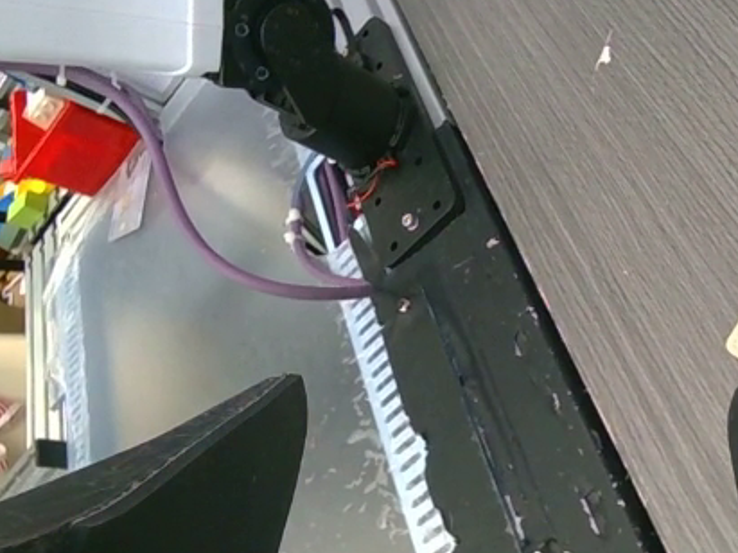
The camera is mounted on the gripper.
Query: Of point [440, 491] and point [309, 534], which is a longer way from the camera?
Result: Point [309, 534]
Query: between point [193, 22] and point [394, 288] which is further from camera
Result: Point [394, 288]
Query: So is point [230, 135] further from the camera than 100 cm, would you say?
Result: No
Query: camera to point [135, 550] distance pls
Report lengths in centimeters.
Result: Around 9.3 cm
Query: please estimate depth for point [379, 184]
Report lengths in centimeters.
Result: Around 52.4 cm
